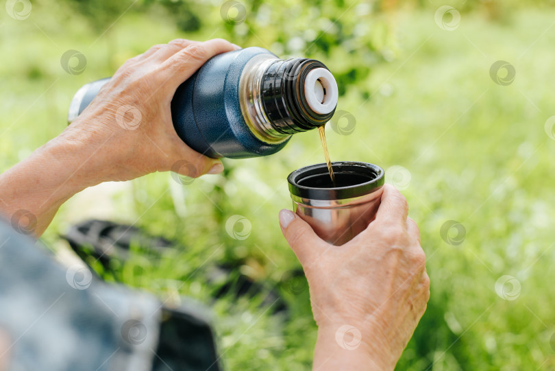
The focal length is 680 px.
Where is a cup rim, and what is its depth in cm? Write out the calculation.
Location: (336, 190)
Edge pixels: (289, 184), (384, 177)
Span in pixels = sqrt((384 - 289)^2 + (184 - 177)^2) = 95 px
True span ≈ 7.0 cm
Depth = focal length * true span / span in pixels = 680 * 7.0 / 95 = 50.1 cm
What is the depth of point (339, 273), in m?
0.477
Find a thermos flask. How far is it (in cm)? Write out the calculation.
Location: (244, 103)
Edge pixels: (68, 117), (337, 94)
Span in pixels = sqrt((337 - 68)^2 + (117 - 94)^2) = 270 px
True span ≈ 21.5 cm
Depth = focal length * true span / span in pixels = 680 * 21.5 / 270 = 54.1 cm
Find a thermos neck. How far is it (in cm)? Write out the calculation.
Location: (286, 96)
Edge pixels: (240, 100), (337, 92)
Span in pixels = sqrt((337 - 240)^2 + (100 - 92)^2) = 97 px
True span ≈ 7.3 cm
Depth = focal length * true span / span in pixels = 680 * 7.3 / 97 = 51.2 cm
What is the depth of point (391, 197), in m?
0.509
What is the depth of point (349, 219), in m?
0.503
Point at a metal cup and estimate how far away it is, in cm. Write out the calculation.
Location: (337, 198)
Edge pixels: (293, 201), (381, 194)
Span in pixels = sqrt((381 - 293)^2 + (201 - 194)^2) = 88 px
True span ≈ 6.6 cm
Depth = focal length * true span / span in pixels = 680 * 6.6 / 88 = 51.0 cm
